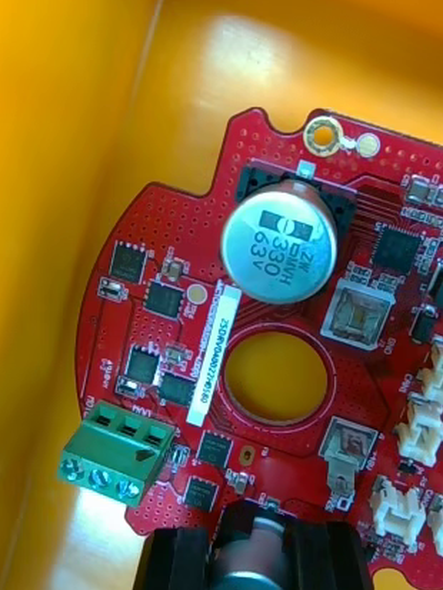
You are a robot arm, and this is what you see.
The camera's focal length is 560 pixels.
**Need depth of the round red circuit board at (x=342, y=319) from the camera. In cm, please.**
Approximately 10.5 cm.

**Between point (x=32, y=456) and point (x=409, y=162), which is at greater depth?**
Point (x=32, y=456).

**please estimate depth for point (x=353, y=240)
In cm, please.**
Approximately 10.1 cm.

**Compute the depth of point (x=143, y=27) in camera coordinates. In cm, please.**
Approximately 9.4 cm.

